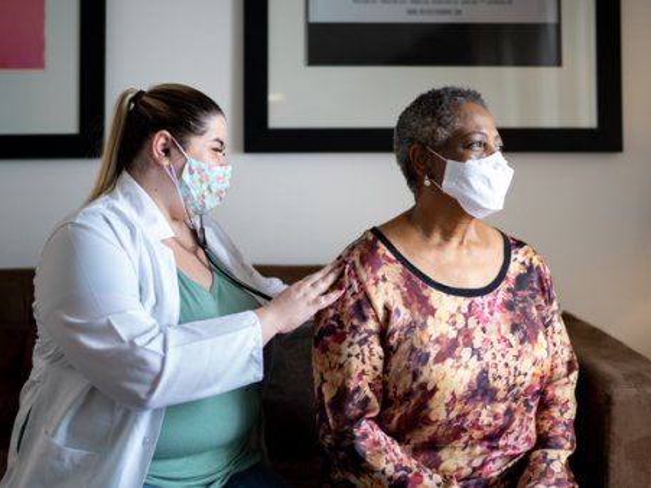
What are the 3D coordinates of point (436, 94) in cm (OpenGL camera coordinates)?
(22, 29, -144)

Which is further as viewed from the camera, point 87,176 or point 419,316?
point 87,176

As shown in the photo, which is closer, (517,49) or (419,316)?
(419,316)

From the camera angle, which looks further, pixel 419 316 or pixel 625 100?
pixel 625 100

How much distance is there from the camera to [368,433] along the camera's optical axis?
1316 millimetres

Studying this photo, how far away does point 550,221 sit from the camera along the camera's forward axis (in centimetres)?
232

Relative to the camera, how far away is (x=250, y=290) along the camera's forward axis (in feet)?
5.11

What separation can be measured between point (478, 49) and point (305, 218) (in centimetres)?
75

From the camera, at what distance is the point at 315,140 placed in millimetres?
2259

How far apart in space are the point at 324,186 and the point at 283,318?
1010mm

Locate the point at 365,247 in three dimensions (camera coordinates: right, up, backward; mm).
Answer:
(79, -7, -1441)

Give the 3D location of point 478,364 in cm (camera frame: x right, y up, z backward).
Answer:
(28, -22, -136)

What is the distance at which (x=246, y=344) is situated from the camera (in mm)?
1279

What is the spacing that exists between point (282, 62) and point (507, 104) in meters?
0.70

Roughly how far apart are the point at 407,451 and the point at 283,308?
0.35 meters

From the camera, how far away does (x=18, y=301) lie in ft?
6.71

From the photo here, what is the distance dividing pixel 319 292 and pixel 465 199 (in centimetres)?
33

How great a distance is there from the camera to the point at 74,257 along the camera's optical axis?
1249mm

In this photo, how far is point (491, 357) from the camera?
1.37m

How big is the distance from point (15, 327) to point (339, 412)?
112 cm

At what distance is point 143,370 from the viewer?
3.98ft
